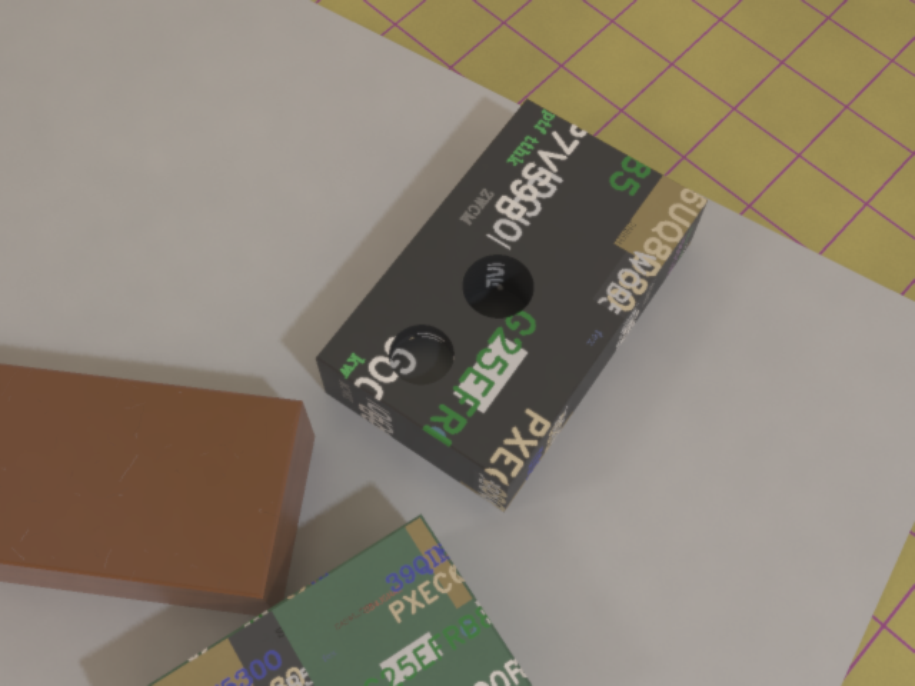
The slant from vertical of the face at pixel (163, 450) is 90°.
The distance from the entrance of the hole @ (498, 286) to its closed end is 2 cm.
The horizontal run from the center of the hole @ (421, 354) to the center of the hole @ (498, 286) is 3 cm.
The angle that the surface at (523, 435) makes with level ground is 0°.
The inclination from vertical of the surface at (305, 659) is 90°.
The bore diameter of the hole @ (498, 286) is 2 cm.
